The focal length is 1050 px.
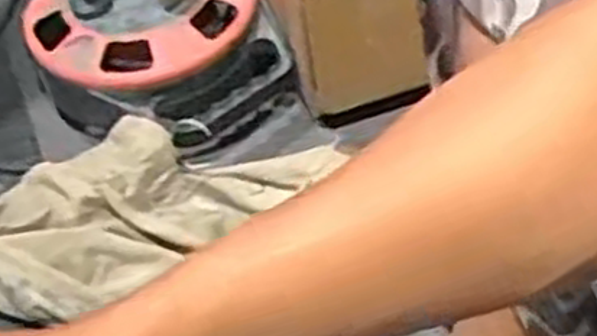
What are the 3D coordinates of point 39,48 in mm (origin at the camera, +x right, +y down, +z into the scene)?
(-223, -103, 903)

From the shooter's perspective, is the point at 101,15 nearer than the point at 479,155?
No

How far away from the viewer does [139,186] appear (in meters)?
0.817

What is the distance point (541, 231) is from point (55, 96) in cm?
64.9

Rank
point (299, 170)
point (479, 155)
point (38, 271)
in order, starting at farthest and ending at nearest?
point (299, 170), point (38, 271), point (479, 155)

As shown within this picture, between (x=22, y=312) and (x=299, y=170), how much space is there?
24.8 centimetres

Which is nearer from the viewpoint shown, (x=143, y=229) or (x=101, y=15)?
(x=143, y=229)

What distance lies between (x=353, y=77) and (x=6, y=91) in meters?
0.340

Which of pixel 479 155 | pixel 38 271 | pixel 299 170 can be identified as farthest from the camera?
pixel 299 170

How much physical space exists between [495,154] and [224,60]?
1.888 feet

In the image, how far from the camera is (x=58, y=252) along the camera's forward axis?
2.630 ft

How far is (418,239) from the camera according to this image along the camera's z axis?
1.115 ft

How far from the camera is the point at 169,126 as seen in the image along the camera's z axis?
2.771 feet

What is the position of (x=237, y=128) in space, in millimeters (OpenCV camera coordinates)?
(-52, -34, 893)

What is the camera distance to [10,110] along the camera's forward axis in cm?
96.6

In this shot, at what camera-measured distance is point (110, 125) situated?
0.892 meters

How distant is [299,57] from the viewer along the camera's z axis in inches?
34.15

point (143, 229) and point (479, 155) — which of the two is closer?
point (479, 155)

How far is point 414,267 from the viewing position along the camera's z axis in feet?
1.124

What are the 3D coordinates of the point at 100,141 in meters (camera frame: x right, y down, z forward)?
(-0.172, -0.023, 0.912)

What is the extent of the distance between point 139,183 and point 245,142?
116 mm

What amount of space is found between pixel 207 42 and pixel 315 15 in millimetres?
114

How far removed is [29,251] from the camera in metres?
0.800
